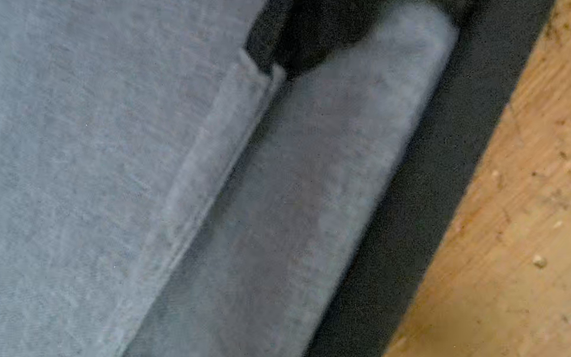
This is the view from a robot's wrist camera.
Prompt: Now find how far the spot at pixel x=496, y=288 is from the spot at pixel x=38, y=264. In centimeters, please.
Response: 12.9 centimetres

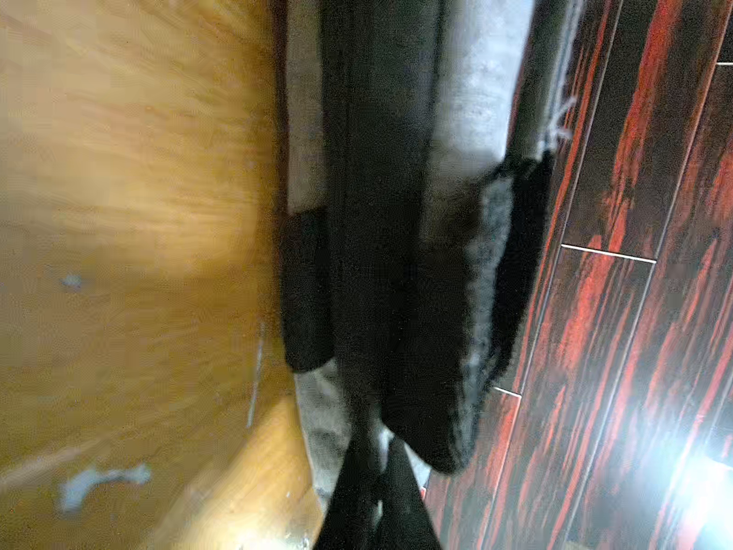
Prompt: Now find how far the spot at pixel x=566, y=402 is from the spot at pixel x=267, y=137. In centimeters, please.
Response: 54.7 centimetres

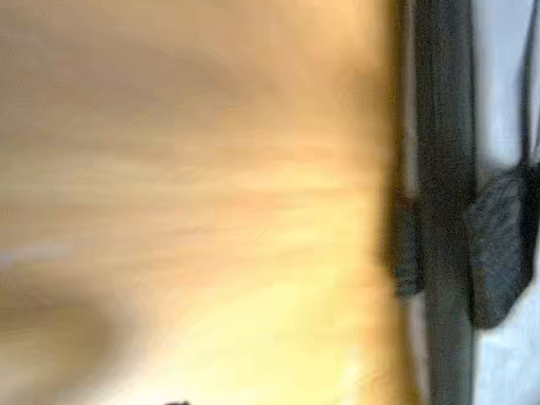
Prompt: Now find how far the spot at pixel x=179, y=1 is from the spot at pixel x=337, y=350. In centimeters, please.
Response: 13.0 centimetres

